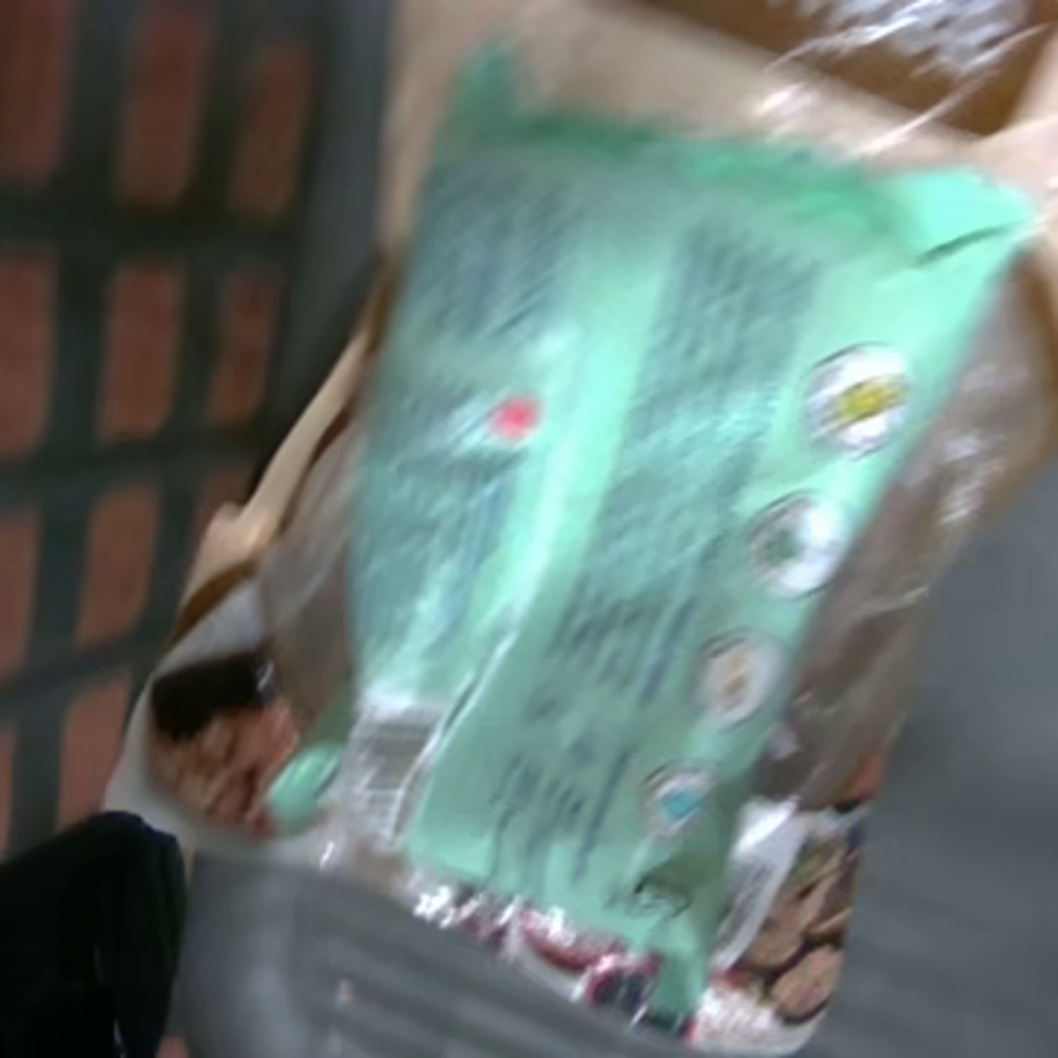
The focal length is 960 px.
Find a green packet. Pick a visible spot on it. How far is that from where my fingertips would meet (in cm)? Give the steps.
Where the fingertips would meet: at (616, 869), depth ≈ 9.5 cm
Green packet: at (692, 310), depth ≈ 11.9 cm
Ahead = object depth − fingertip depth = 11.9 − 9.5 = 2.4 cm
Right of the fingertips ≈ 0.9 cm
Down from the fingertips ≈ -6.1 cm
Total distance = √(ahead² + right² + down²) = √(2.4² + 0.9² + (-6.1)²) = 6.6 cm
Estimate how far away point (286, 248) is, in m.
0.167
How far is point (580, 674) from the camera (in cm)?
13.2
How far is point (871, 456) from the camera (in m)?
0.116
